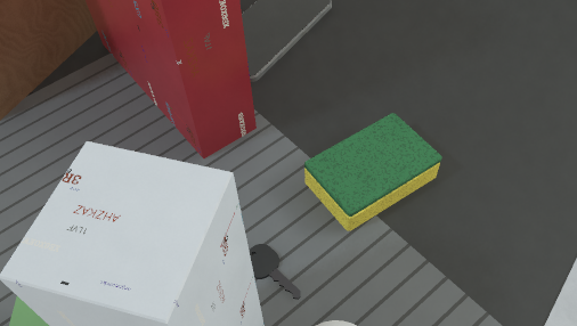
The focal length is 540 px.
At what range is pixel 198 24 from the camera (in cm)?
39.1

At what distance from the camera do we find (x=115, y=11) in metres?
0.472

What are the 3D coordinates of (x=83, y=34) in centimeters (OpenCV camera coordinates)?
(-21.7, -13.5, 59.0)

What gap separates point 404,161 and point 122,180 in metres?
0.272

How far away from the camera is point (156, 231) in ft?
0.682

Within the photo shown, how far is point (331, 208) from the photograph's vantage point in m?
0.440

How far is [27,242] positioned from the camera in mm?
207

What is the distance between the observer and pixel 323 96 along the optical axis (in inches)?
20.96

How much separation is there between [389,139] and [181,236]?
0.285m

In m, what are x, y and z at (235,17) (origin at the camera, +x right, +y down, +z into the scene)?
(-0.039, -0.106, 0.408)

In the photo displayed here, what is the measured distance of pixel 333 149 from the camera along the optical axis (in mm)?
453

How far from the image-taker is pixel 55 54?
0.563 m

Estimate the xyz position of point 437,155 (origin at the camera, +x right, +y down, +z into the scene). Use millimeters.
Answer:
(122, -6, 445)

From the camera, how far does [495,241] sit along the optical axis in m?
0.426
